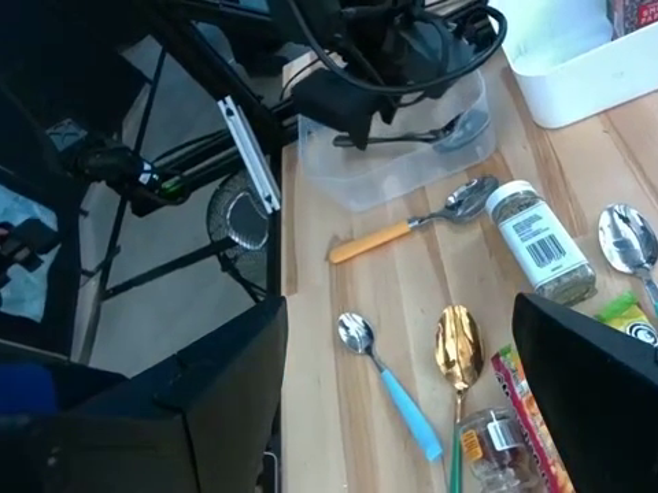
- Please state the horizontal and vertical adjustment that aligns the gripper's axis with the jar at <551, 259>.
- 12.6 centimeters to the right; 7.3 centimeters down
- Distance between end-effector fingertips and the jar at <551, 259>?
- 25.7 centimeters
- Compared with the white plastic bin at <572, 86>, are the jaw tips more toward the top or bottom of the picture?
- bottom
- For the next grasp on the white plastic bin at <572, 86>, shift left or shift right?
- right
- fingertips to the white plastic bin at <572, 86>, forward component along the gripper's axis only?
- 31.7 centimeters
